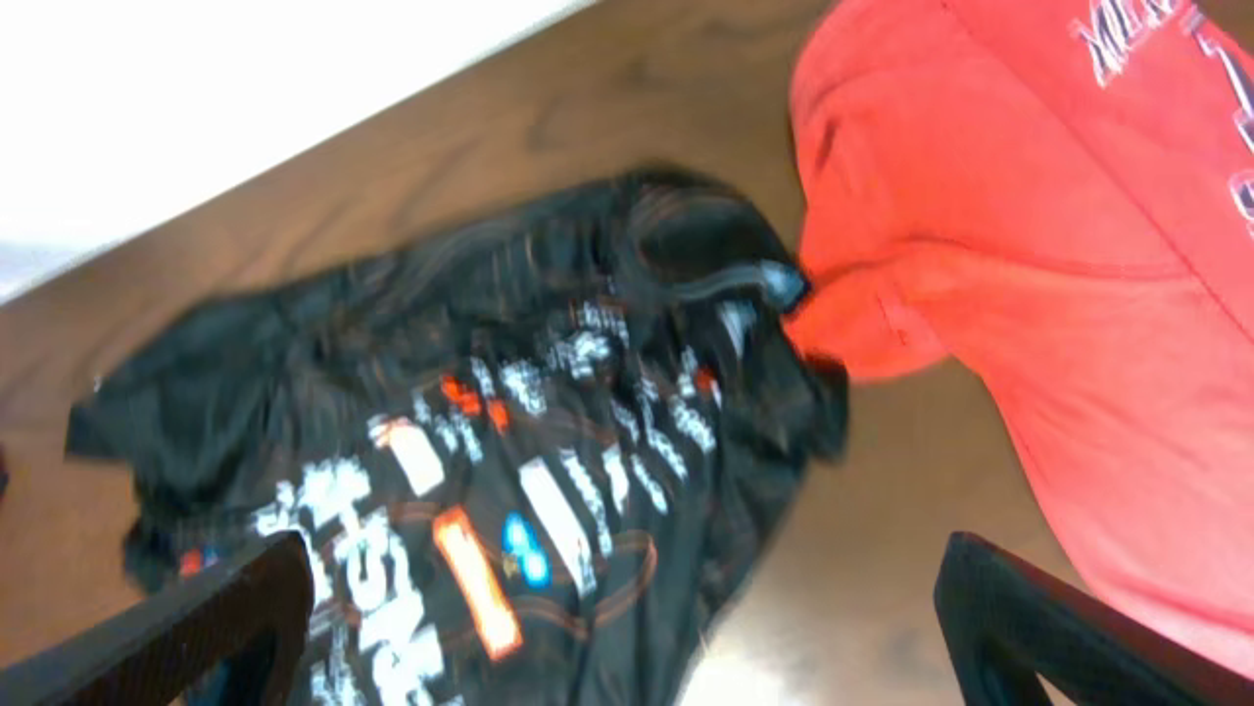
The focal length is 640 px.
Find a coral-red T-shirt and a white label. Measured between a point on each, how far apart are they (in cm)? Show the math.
Coral-red T-shirt: at (1025, 130), depth ≈ 45.3 cm
White label: at (555, 512), depth ≈ 46.1 cm
Gap across the image ≈ 43.6 cm
Depth gap = 46.1 − 45.3 = 0.8 cm
Distance = √(gap across the image² + depth gap²) = √(43.6² + 0.8²) = 43.6 cm
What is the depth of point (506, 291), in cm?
48.3
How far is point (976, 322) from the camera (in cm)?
43.9
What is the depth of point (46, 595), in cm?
51.9
